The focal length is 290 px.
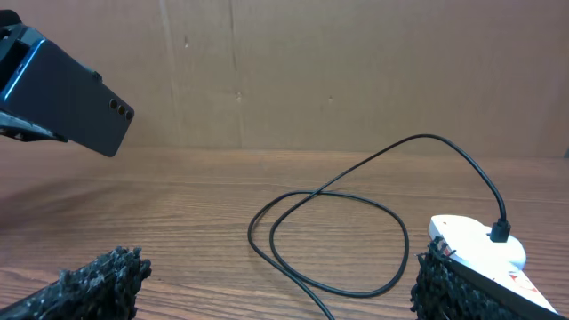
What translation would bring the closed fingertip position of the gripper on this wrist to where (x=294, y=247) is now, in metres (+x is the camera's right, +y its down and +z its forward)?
(0.016, 0.078, 0.272)

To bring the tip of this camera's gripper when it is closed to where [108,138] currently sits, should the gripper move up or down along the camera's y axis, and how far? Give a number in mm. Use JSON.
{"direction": "up", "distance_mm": 62}

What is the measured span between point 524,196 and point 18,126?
2.257 ft

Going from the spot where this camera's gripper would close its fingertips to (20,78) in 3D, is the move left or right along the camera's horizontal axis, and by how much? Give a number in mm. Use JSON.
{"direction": "left", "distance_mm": 233}

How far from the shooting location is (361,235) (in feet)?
1.263

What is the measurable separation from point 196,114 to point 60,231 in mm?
334

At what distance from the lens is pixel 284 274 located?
0.320m

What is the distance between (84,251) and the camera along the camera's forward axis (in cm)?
36.8

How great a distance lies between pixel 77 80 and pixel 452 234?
0.438 metres

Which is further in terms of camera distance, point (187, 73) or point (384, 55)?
point (187, 73)

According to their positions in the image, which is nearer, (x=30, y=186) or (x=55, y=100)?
(x=55, y=100)

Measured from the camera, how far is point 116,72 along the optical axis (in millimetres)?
624

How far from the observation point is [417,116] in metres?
0.581

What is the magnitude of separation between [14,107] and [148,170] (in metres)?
0.327

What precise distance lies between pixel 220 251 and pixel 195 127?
0.365m

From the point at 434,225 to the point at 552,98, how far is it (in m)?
0.410

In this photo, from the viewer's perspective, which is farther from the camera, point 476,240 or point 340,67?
point 340,67

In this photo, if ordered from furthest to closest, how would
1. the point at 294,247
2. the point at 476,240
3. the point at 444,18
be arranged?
the point at 444,18
the point at 294,247
the point at 476,240

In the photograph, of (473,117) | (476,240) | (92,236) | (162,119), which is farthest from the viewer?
(162,119)

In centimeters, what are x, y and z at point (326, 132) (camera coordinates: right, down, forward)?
(9.6, -5.6, 62.0)

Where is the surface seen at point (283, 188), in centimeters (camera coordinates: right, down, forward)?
(0.2, 5.0, 49.6)

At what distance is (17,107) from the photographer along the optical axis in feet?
0.845

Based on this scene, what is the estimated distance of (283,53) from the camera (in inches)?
22.34

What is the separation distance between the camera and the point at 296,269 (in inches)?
13.10

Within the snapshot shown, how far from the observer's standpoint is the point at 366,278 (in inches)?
12.55

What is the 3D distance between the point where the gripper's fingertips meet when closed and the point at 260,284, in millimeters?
244

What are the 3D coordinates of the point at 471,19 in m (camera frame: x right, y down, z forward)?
(0.331, -0.244, 0.498)
